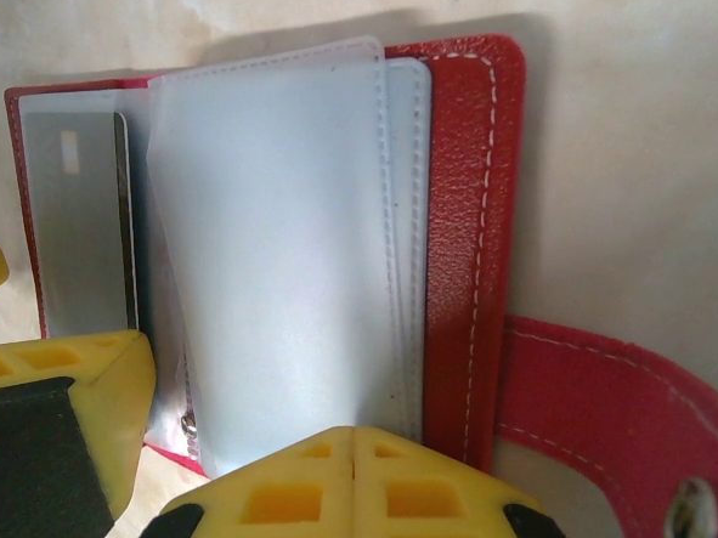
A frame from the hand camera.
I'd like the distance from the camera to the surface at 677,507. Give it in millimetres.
About 64mm.
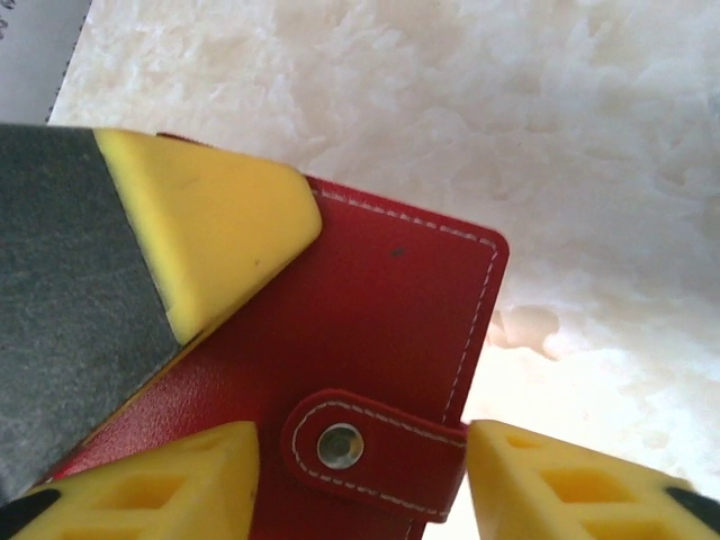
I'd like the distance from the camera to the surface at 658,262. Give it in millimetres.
About 221mm.
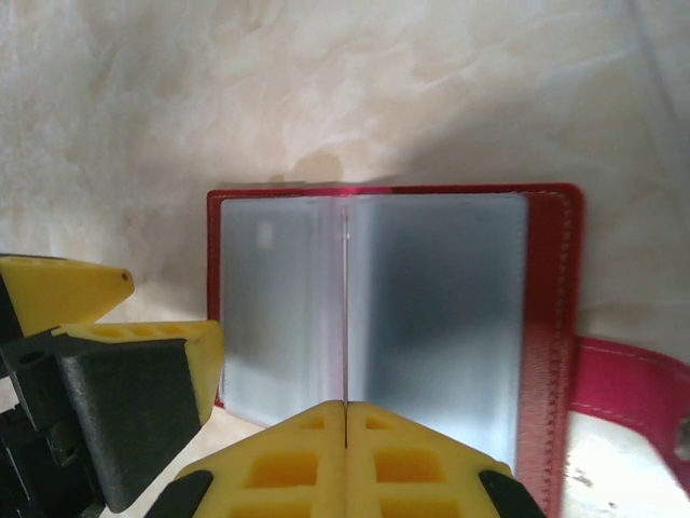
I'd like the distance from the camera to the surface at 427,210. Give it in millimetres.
About 135mm.
